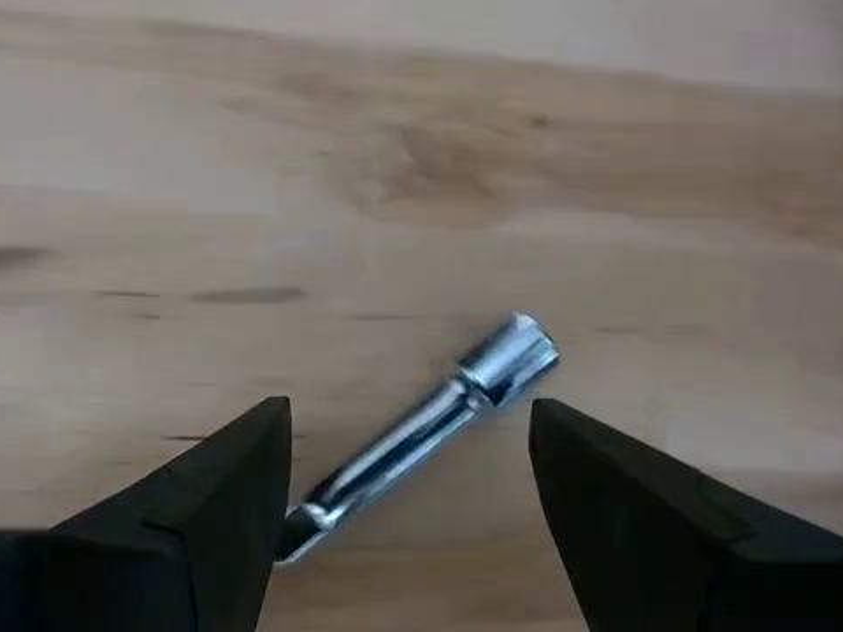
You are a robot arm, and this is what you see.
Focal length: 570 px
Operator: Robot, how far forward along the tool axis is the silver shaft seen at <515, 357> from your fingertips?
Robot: Approximately 14 millimetres
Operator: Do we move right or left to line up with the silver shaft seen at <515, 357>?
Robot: Right
